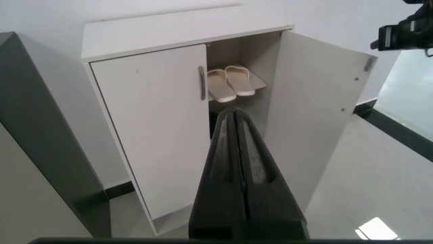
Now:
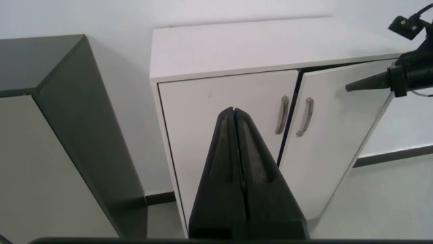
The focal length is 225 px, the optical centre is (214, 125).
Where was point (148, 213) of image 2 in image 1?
[110, 207]
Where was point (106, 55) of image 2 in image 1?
[41, 52]
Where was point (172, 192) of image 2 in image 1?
[130, 182]
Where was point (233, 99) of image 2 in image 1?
[157, 73]
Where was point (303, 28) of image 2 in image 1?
[217, 15]
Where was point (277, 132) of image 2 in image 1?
[201, 98]
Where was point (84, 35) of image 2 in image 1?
[14, 32]
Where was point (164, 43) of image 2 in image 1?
[95, 33]
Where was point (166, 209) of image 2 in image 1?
[127, 199]
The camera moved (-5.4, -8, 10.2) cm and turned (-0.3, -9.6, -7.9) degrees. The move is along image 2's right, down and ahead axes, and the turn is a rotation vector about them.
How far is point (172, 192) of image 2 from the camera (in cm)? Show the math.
In image 1: (130, 182)
Lens distortion: small
With the camera's turn undone = (130, 182) rotated by (0.3, 9.6, 7.9) degrees = (164, 169)
Disparity in y = 169 - 192 = -23 px
Pixels from centre = 169 - 125 = 44 px
Depth = (focal length * move down - pixels from centre * move ahead) / disparity = (225 * (-8) - 44 * 10.2) / (-23) = (-1800 - 448.8) / (-23) = -2248.8 / (-23) = 97.8 cm
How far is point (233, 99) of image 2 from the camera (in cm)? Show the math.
In image 1: (157, 73)
Lens distortion: small
With the camera's turn undone = (157, 73) rotated by (0.3, 9.6, 7.9) degrees = (203, 68)
Disparity in y = 68 - 99 = -31 px
Pixels from centre = 68 - 125 = -57 px
Depth = (focal length * move down - pixels from centre * move ahead) / disparity = (225 * (-8) - (-57) * 10.2) / (-31) = (-1800 - (-581.4)) / (-31) = -1218.6 / (-31) = 39.3 cm
